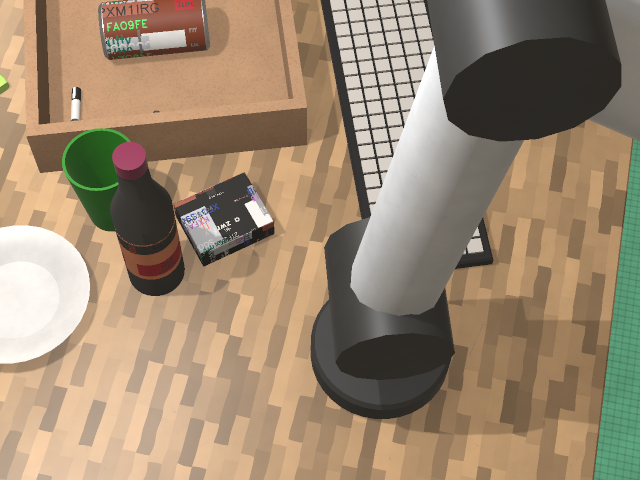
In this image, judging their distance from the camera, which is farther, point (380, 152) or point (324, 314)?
point (380, 152)

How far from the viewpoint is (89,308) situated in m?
1.254

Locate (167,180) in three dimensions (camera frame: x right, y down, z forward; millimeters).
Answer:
(-170, -66, 1329)

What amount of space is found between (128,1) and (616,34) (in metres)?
0.759

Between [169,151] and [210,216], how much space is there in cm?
10.3

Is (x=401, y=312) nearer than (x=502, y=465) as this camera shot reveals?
Yes

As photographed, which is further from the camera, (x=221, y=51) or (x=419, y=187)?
(x=221, y=51)

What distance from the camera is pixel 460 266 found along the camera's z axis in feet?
4.186

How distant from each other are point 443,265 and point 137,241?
13.07 inches

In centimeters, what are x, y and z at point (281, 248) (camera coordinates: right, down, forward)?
(-4.2, 0.9, 129.0)

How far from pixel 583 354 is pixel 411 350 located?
0.250m

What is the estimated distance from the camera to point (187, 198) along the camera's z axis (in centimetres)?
128.5

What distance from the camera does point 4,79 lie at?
4.505 ft

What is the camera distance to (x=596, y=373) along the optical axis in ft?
4.027

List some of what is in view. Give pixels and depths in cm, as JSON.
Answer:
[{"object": "battery", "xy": [75, 104], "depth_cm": 135.8}, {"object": "cup", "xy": [94, 172], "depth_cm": 128.1}]

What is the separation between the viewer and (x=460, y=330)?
1.248 metres

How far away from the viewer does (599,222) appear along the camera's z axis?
4.300ft

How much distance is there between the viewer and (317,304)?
1260 millimetres
